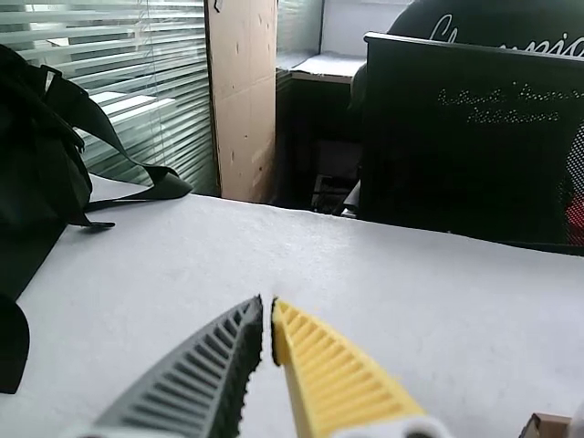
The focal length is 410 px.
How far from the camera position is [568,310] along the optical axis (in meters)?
0.366

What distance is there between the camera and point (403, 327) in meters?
0.339

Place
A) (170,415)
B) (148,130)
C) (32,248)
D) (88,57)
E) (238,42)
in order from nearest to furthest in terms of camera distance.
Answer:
(170,415) → (32,248) → (88,57) → (148,130) → (238,42)

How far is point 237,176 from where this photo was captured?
122.6 centimetres

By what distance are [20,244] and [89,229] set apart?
0.080 metres

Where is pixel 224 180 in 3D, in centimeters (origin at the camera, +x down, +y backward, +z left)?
(-11.1, -114.2, 18.7)

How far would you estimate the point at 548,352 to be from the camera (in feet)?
1.050

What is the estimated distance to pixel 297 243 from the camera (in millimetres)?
445

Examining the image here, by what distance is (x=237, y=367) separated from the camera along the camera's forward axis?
0.100 metres

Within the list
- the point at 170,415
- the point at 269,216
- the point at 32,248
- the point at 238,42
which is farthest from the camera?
the point at 238,42

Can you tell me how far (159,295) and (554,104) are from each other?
1.568 feet

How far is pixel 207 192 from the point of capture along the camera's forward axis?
109.3 centimetres

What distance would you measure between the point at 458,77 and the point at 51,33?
0.556m

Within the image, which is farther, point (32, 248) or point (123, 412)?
point (32, 248)

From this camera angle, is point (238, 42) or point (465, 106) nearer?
point (465, 106)

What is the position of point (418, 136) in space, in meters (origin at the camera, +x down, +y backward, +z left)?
(-0.112, -0.553, -0.169)

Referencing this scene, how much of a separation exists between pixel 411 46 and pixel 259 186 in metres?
1.001

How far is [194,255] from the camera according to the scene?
0.415 metres

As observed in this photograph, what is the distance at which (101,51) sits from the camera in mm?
679

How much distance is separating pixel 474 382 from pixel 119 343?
0.259 metres

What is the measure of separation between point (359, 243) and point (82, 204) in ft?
1.034

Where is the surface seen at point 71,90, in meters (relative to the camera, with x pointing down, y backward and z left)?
(-0.142, -0.455, 0.243)

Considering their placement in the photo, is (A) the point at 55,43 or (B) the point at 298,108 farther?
(B) the point at 298,108
